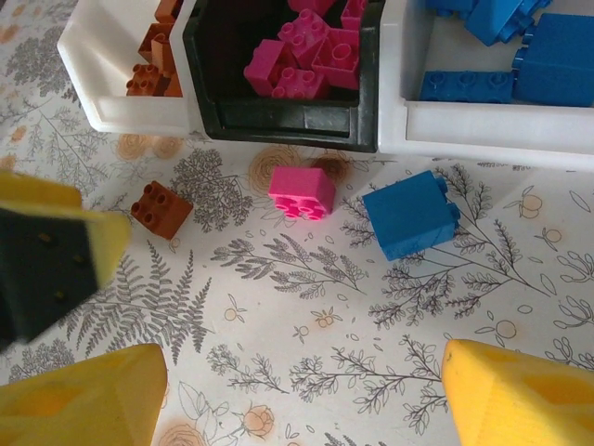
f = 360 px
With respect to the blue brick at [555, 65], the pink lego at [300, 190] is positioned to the left in the frame.
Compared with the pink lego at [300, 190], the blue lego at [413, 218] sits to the right in the photo.
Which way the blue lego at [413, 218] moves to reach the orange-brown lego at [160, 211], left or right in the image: left.
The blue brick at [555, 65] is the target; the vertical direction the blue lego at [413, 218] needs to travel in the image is up.
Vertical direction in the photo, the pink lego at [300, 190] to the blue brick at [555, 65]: up.
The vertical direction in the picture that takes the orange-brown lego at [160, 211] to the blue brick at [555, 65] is up.
